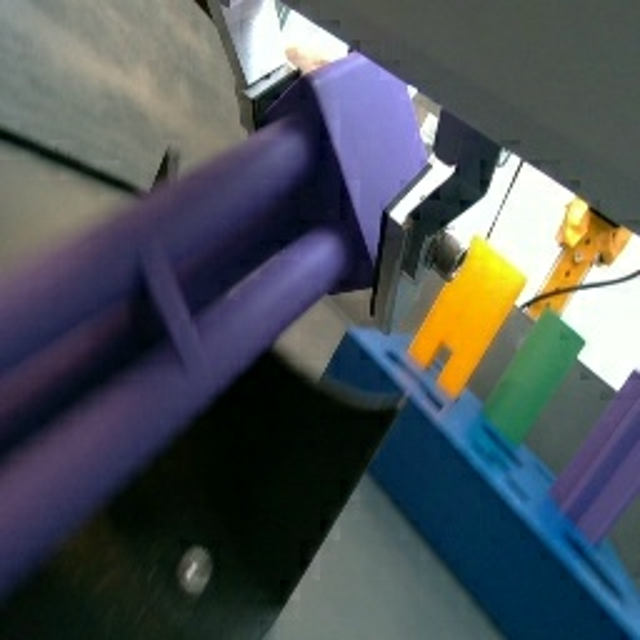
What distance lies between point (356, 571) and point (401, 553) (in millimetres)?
47

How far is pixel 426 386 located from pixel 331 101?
23.2 cm

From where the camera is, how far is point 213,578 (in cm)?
12.3

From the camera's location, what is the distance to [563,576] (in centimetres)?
21.3

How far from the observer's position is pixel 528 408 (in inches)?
14.72

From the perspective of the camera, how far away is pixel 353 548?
194mm

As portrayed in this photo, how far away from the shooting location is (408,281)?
0.112 m

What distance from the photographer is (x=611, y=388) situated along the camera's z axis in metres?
0.459

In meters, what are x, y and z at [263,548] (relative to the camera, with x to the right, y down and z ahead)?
(-0.017, 0.059, 0.133)

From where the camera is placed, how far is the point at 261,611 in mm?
126

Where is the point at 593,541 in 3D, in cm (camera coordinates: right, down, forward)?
(20.9, 12.4, 28.8)

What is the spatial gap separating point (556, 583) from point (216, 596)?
19.6 centimetres

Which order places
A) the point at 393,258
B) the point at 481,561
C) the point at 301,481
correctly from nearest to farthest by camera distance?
the point at 393,258, the point at 301,481, the point at 481,561

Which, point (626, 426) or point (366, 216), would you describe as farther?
point (626, 426)

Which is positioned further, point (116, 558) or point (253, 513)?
point (253, 513)

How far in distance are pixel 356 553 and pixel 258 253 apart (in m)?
0.132

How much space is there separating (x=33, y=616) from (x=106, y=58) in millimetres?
352

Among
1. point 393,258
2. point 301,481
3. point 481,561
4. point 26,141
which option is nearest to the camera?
point 393,258

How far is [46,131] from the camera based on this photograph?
0.280m

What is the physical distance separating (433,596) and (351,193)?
17.9 cm

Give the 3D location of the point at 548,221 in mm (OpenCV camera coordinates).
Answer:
(824, -259, 1352)

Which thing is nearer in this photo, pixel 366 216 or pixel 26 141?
pixel 366 216

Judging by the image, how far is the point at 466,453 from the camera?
9.38 inches
